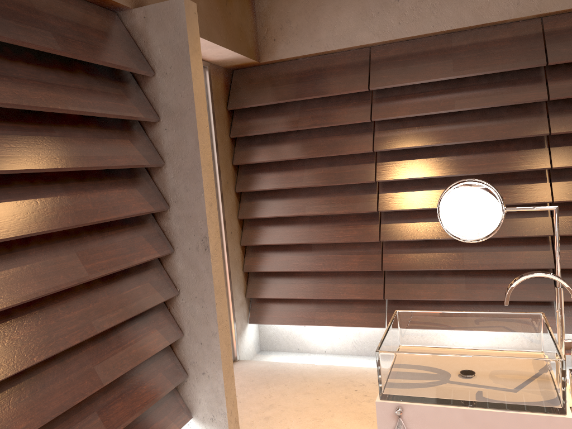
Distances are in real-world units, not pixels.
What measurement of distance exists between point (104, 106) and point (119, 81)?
0.80ft

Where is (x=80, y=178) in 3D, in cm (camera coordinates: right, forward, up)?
(-74, 178, 13)

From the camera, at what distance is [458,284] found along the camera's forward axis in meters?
3.05

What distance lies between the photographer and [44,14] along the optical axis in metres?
1.65

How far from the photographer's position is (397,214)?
10.4ft

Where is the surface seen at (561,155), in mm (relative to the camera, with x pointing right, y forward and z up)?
(1535, 2759, 328)

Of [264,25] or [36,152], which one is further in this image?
[264,25]

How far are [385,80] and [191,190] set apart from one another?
1.55m

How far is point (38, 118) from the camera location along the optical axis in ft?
5.35

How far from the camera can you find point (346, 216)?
10.8 ft

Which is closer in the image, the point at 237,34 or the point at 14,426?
the point at 14,426

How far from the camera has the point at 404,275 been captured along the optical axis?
125 inches

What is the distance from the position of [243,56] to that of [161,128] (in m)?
1.23

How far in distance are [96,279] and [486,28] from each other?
256cm

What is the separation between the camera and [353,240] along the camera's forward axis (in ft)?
10.5

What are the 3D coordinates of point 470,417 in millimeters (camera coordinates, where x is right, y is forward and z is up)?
(424, 1139, -467)

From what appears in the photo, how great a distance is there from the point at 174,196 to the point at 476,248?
1.87 metres

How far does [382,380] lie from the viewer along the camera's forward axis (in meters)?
1.21

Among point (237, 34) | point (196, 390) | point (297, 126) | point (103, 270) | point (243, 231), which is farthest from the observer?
point (243, 231)

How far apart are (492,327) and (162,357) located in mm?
1373

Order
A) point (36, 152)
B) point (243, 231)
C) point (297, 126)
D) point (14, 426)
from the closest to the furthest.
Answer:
1. point (14, 426)
2. point (36, 152)
3. point (297, 126)
4. point (243, 231)

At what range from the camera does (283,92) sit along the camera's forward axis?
3.28m

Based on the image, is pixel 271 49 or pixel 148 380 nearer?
pixel 148 380
